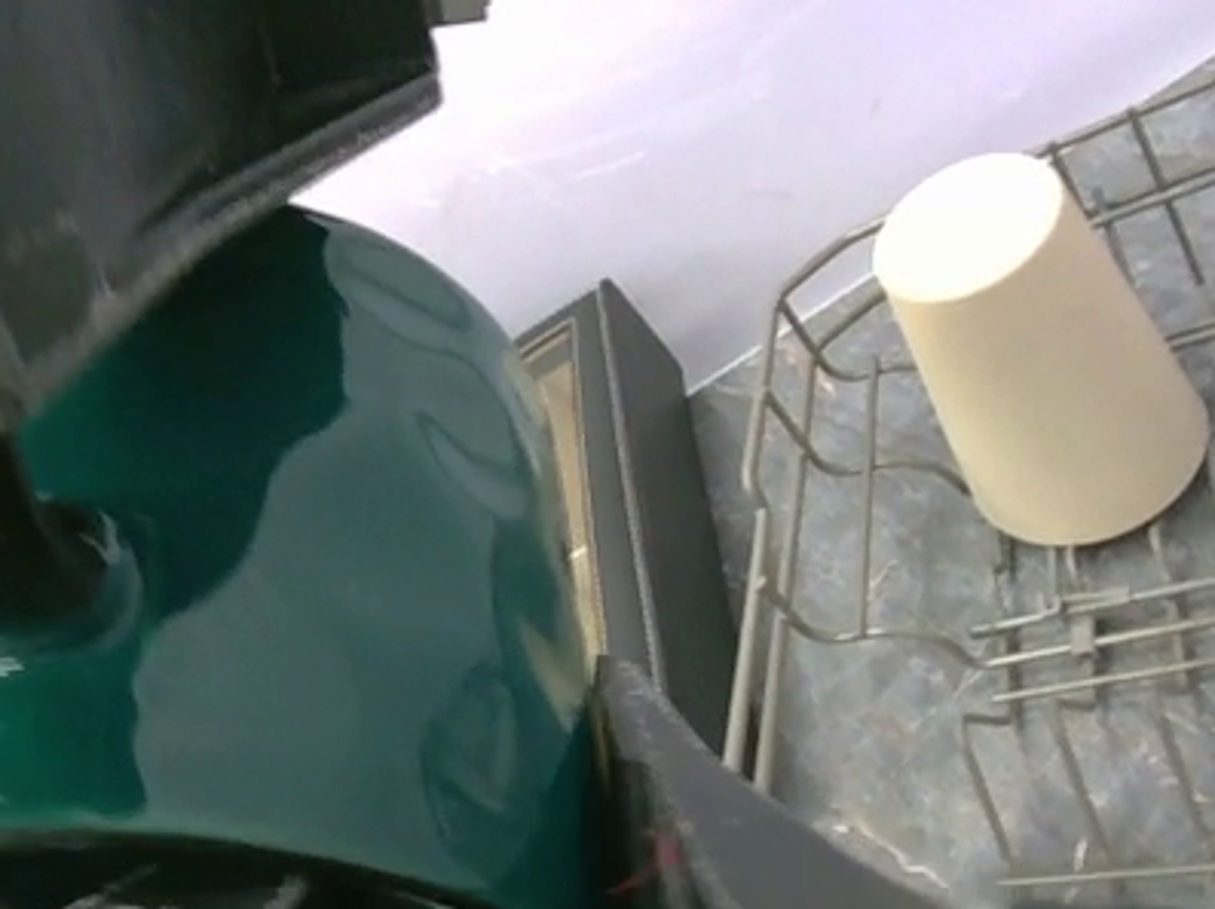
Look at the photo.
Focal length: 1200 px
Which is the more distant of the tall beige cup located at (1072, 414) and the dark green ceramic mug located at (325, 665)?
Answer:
The tall beige cup is further.
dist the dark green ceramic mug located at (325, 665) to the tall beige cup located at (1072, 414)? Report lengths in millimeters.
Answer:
Approximately 360 millimeters.
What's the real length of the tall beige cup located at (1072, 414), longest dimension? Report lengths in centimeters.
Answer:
close to 15 centimeters
